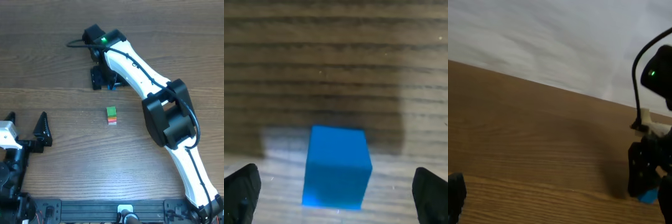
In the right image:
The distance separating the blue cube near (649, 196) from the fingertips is 299mm.
